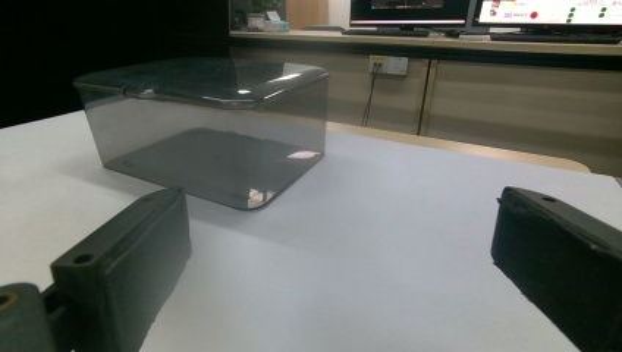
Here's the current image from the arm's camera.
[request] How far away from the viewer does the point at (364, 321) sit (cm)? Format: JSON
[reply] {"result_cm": 18.6}
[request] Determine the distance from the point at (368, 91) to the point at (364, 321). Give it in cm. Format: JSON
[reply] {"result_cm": 145.2}
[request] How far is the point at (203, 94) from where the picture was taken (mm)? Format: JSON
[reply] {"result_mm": 256}
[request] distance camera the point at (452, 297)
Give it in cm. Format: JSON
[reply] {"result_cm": 20.0}
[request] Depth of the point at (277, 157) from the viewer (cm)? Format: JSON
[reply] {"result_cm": 29.5}
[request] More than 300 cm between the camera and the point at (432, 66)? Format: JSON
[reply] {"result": false}
